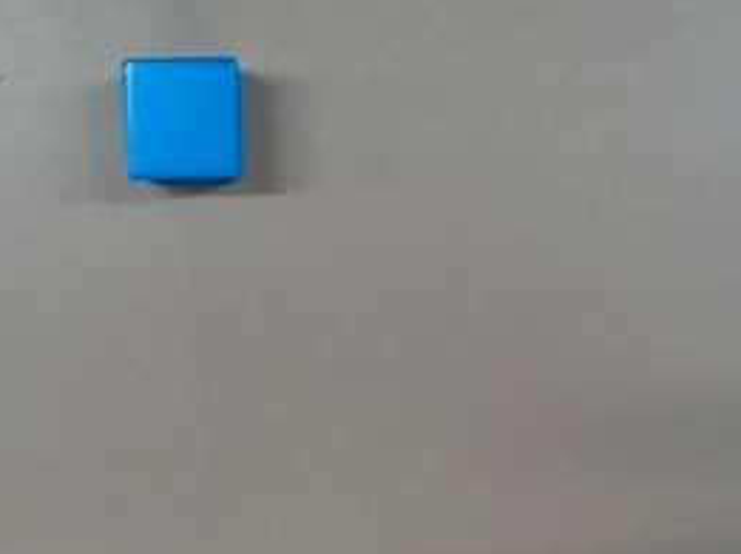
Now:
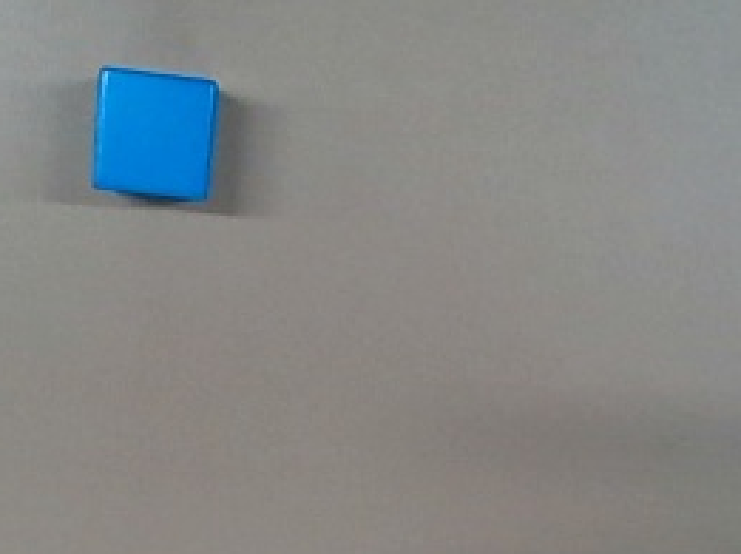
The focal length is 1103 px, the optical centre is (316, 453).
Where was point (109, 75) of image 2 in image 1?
[132, 66]
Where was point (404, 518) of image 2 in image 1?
[479, 477]
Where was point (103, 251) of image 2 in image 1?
[149, 245]
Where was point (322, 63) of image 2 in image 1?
[341, 30]
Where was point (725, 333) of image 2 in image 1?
out of view
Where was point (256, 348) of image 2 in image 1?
[311, 322]
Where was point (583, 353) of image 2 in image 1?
[643, 288]
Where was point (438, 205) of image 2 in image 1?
[475, 157]
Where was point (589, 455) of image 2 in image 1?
[662, 393]
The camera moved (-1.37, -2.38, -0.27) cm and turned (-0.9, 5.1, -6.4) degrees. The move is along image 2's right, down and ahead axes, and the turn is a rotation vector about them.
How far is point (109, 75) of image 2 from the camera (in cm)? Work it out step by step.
Match in image 1: (132, 66)
Lens distortion: small
Corrected for the turn = (132, 66) rotated by (0.9, -5.1, 6.4) degrees = (75, 15)
Parallax in y = 15 - 75 = -60 px
Pixels from centre = 15 - 453 = -438 px
Depth = (focal length * move down - pixels from centre * move ahead) / parallax = (1103 * (-2.38) - (-438) * (-0.27)) / (-60) = (-2625.14 - 118.26) / (-60) = -2743.4 / (-60) = 45.7 cm
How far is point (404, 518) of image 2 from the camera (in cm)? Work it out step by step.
Match in image 1: (479, 477)
Lens distortion: small
Corrected for the turn = (479, 477) rotated by (0.9, -5.1, 6.4) degrees = (377, 472)
Parallax in y = 472 - 518 = -46 px
Pixels from centre = 472 - 453 = 19 px
Depth = (focal length * move down - pixels from centre * move ahead) / parallax = (1103 * (-2.38) - 19 * (-0.27)) / (-46) = (-2625.14 - (-5.13)) / (-46) = -2620.01 / (-46) = 57.0 cm
